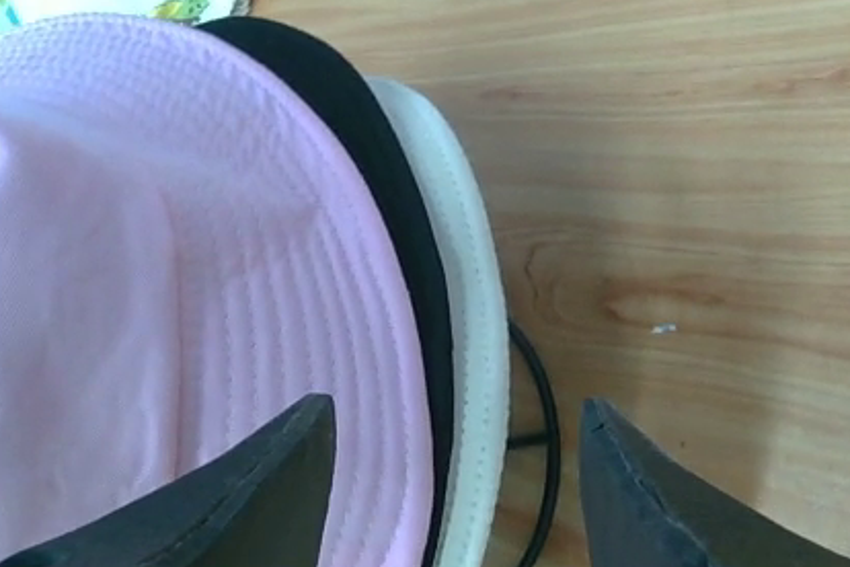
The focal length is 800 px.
Which way to the pink fabric bucket hat at 113,247 from the tool tip, left or right?
Answer:
Left.
Along the approach direction, how far must the gripper still advance to reach the pink fabric bucket hat at 113,247? A rough figure will do. Don't use digits.
Answer:
Forty-three millimetres.
